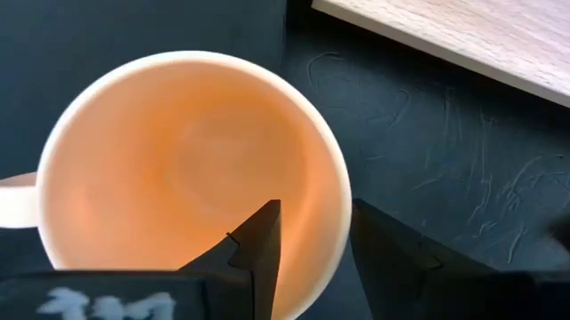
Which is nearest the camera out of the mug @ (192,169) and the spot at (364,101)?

It looks like the mug @ (192,169) is nearer.

